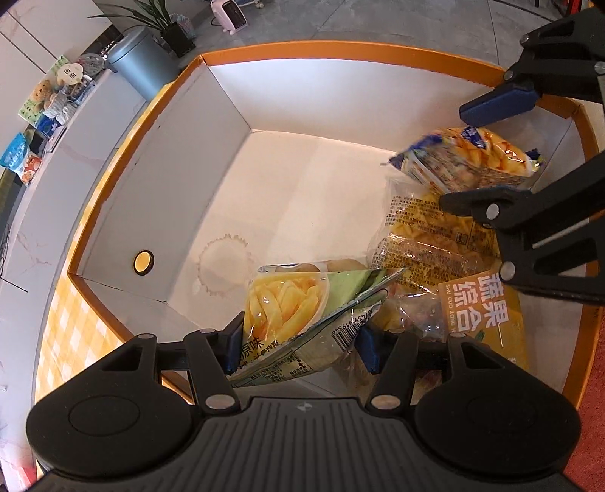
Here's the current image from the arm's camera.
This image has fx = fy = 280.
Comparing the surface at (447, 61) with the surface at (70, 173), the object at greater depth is the surface at (70, 173).
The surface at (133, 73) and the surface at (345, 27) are 979 mm apart.
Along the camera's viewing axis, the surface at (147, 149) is 192 mm out.
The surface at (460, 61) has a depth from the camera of 120 mm.
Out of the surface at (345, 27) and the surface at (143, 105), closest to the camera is the surface at (345, 27).
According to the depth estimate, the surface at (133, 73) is 922 mm from the camera.
